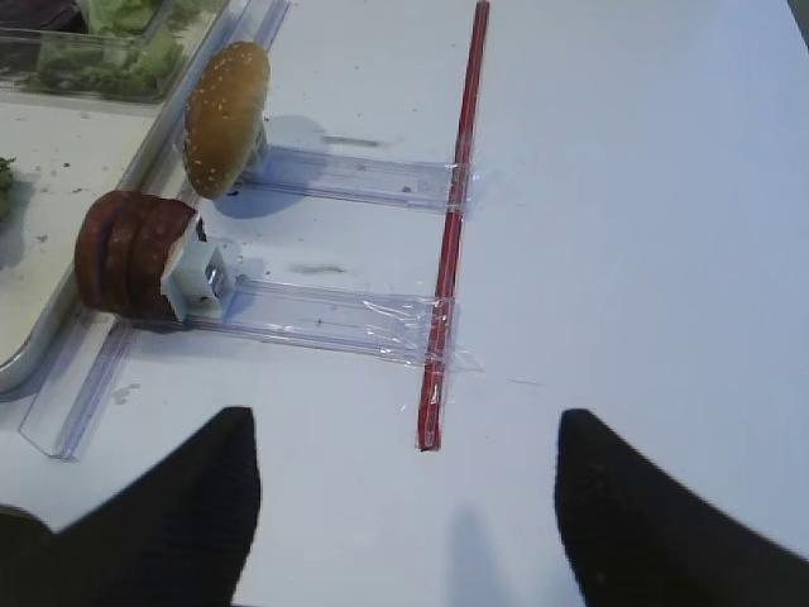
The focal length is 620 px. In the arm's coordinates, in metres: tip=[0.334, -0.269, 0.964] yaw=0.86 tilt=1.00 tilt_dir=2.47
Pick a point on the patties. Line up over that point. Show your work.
Patties: at (127, 252)
Where the gripper would land: (425, 600)
Error right in the image ≈ -0.136 m
Error up in the image ≈ 0.139 m
Image right, in the arm's axes = (cos(yaw), sin(yaw)) = (cos(0.86), sin(0.86)) = (0.652, 0.758)
Image up, in the arm's axes = (-sin(yaw), cos(yaw)) = (-0.758, 0.652)
Move = error right × image right + error up × image up = -0.136 × (0.652, 0.758) + 0.139 × (-0.758, 0.652) = (-0.194, -0.012) m
Target = tip + move = (0.334, -0.269) + (-0.194, -0.012) = (0.140, -0.281) m
Length of the move = √((-0.194)² + (-0.012)²) = 0.194 m
Lined up already (within 0.02 m)? 0.194 ≥ 0.02, so no
